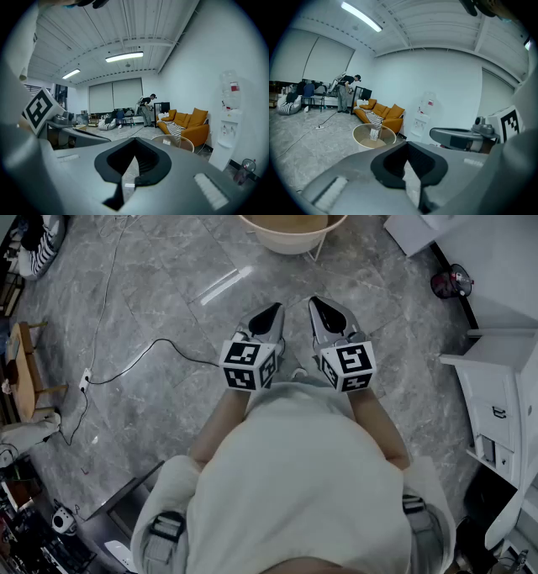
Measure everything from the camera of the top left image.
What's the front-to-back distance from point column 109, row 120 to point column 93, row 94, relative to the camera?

Roughly 0.49m

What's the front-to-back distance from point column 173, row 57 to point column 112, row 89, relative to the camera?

Roughly 1.92m

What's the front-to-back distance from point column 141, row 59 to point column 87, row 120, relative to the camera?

Roughly 1.19m

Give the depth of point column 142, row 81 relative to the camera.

Roughly 3.21m

